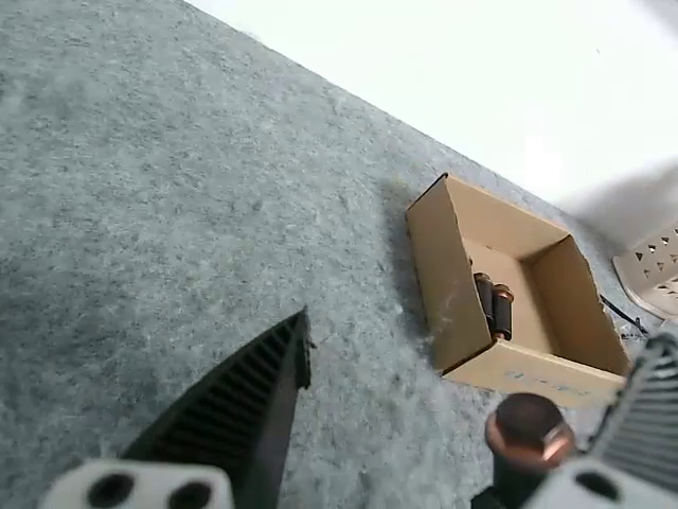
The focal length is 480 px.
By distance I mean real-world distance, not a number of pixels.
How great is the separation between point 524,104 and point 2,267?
0.46m

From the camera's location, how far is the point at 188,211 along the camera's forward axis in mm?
271

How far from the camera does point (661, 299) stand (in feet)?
1.80

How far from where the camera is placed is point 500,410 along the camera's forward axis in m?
0.11

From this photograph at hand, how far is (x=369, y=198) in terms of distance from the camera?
0.38 metres

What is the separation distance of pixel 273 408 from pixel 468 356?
0.702ft

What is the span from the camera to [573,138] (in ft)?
1.69

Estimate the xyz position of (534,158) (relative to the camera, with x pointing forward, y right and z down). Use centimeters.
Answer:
(53.4, 21.7, -10.8)

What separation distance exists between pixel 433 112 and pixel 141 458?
1.525ft

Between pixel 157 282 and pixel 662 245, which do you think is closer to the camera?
pixel 157 282

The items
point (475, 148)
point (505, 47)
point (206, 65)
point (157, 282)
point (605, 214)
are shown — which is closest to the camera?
point (157, 282)

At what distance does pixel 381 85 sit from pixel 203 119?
204 millimetres

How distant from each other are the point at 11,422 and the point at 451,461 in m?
0.21

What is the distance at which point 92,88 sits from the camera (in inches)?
11.31

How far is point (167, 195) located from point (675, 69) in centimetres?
48.4

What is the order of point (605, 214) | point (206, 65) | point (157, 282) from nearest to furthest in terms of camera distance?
point (157, 282) < point (206, 65) < point (605, 214)

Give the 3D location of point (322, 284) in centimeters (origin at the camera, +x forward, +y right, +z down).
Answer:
(29.6, -1.0, 1.8)

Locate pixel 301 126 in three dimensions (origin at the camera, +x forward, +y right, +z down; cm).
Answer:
(38.6, -3.1, -10.4)

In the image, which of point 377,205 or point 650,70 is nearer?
point 377,205

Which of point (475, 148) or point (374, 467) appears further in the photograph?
point (475, 148)

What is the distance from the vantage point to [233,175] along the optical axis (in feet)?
1.02

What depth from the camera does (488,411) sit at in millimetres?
310

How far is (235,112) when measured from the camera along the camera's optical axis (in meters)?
0.35
